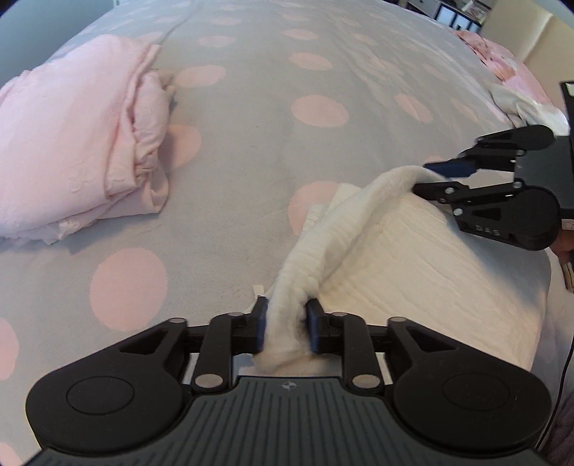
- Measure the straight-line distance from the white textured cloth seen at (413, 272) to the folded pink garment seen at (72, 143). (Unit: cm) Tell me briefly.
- Just about 28.9 centimetres.
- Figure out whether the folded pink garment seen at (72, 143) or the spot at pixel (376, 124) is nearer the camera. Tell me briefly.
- The folded pink garment seen at (72, 143) is closer.
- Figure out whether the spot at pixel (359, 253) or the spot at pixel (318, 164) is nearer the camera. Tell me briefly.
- Closer: the spot at pixel (359, 253)
